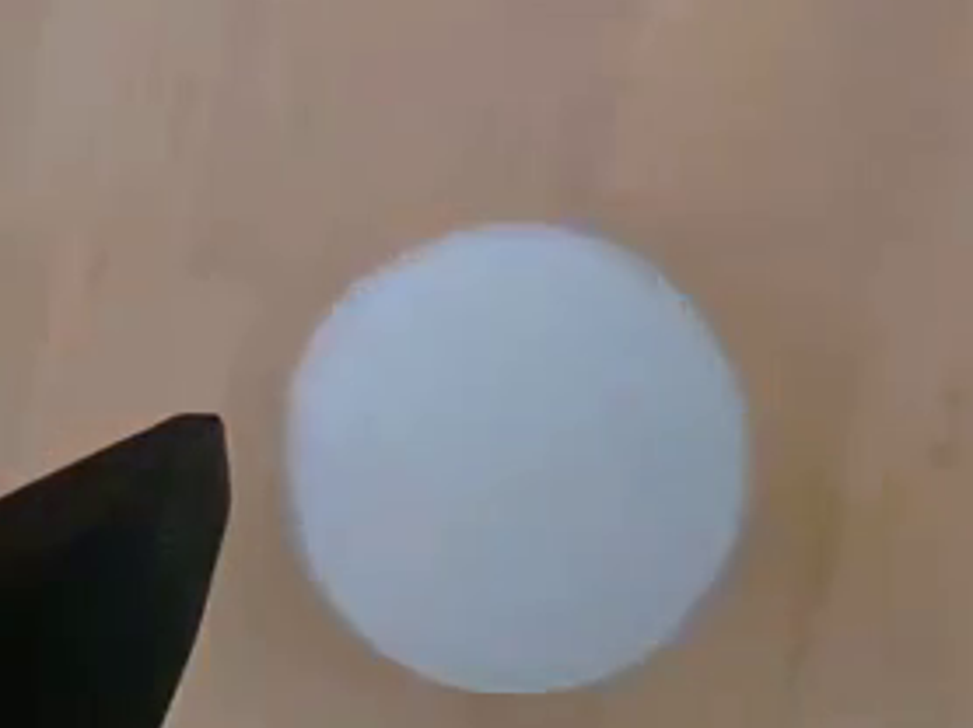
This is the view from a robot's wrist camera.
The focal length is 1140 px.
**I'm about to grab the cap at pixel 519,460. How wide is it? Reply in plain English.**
About 4.4 cm, judging by the image.

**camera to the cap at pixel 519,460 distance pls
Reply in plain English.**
That's 10.9 cm.

